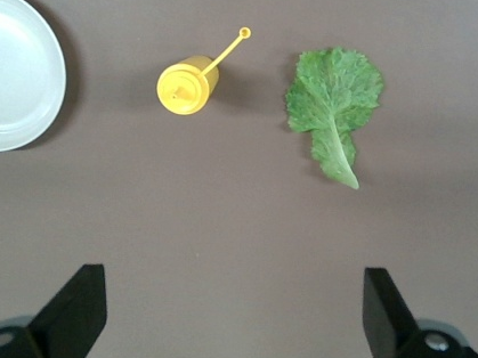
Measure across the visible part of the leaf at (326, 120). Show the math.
Actual size ≈ 13.9 cm
Edge pixels: (317, 160), (345, 49)
Size in pixels = sqrt((345 - 317)^2 + (160 - 49)^2) = 114 px
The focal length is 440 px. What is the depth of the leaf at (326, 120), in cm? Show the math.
Depth = focal length * actual size / size in pixels = 440 * 13.9 / 114 = 53.6 cm
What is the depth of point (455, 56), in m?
0.544
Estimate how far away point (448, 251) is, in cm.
59.8
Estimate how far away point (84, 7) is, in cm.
52.5
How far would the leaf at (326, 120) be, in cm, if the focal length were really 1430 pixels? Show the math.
Depth = focal length * actual size / size in pixels = 1430 * 13.9 / 114 = 174.4 cm
